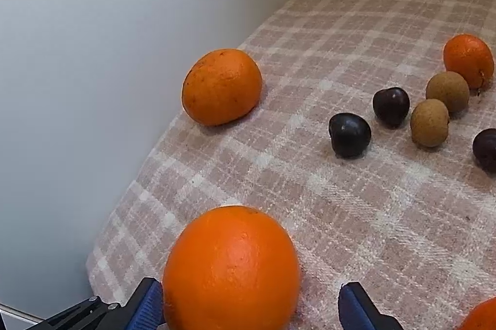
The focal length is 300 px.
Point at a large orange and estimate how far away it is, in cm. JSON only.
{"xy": [230, 283], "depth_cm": 11.3}
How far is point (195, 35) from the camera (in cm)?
28.9
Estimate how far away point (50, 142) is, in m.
0.243
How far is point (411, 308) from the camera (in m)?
0.116
